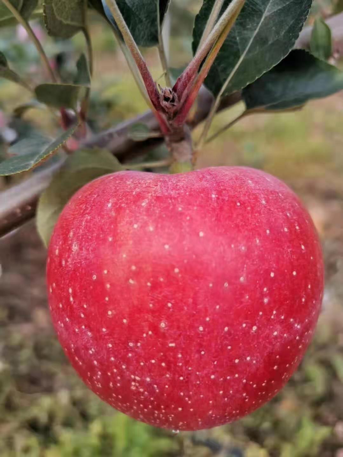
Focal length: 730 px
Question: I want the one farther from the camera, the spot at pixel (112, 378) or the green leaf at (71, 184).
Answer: green leaf at (71, 184)

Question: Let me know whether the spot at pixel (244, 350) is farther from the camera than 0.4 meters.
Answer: no

